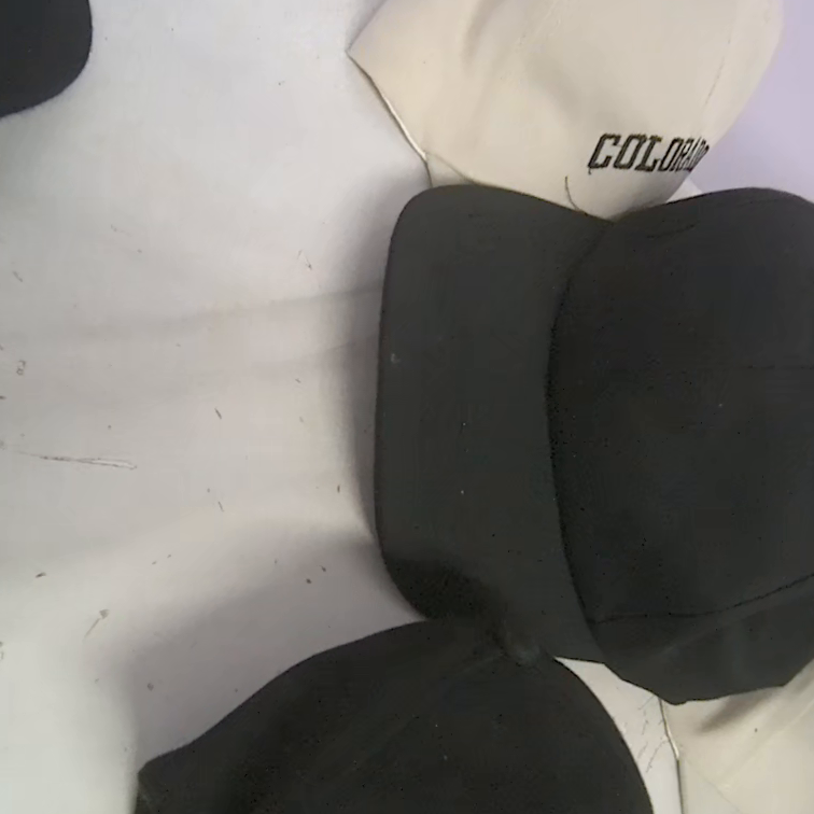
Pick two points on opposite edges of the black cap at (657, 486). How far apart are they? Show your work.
True span ≈ 18.2 cm
Opposite edges: (655, 691), (660, 206)
Apparent span = √((660 - 655)² + (691 - 206)²) = 485 px
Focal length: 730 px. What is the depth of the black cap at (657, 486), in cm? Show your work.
Distance from the camera = focal length × true span / apparent span = 730 × 18.2 / 485 = 27.4 cm
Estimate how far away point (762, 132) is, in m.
0.446
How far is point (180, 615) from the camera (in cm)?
21.8
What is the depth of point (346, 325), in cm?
27.6
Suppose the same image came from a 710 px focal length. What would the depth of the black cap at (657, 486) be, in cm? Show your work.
Distance from the camera = focal length × true span / apparent span = 710 × 18.2 / 485 = 26.6 cm
